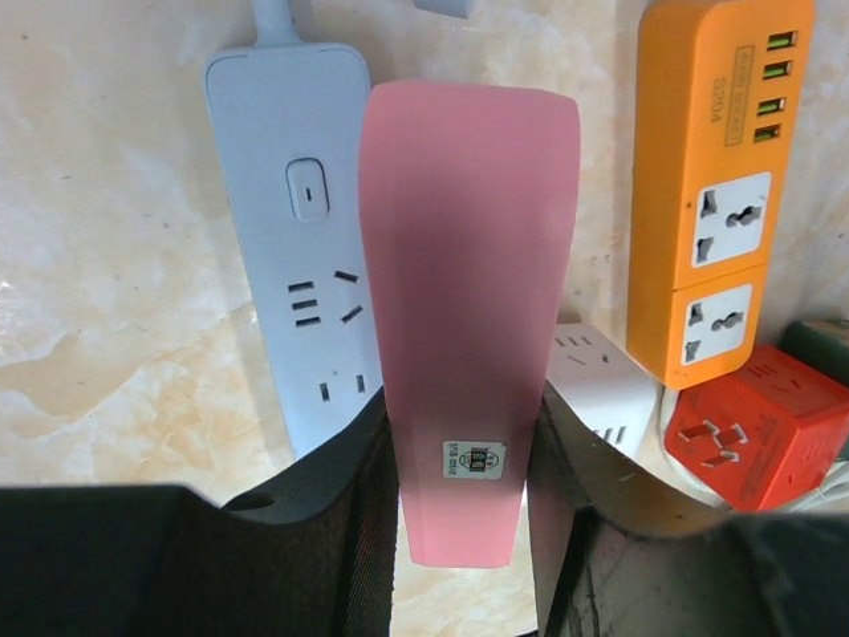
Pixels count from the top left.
Prompt: If a background remover erased everything farther away than the nearer of the pink power strip seen at (468,186) and the block seen at (762,425), would the pink power strip seen at (468,186) survive?
Options: no | yes
Response: yes

Prompt: Loading items starting from the right side of the image, is the adapter seen at (722,49) loaded after or before the pink power strip seen at (468,186)?
Options: before | after
Response: before

Prompt: In a pixel editor, which arrow, right or left, would you hold to drag a marker placed on the pink power strip seen at (468,186) over to the adapter seen at (722,49)?
Options: right | left
Response: right

Prompt: For a time-of-flight sensor at the lens, would the block seen at (762,425) or the pink power strip seen at (468,186) return its echo later? Answer the pink power strip seen at (468,186) or the block seen at (762,425).
Options: the block | the pink power strip
Response: the block

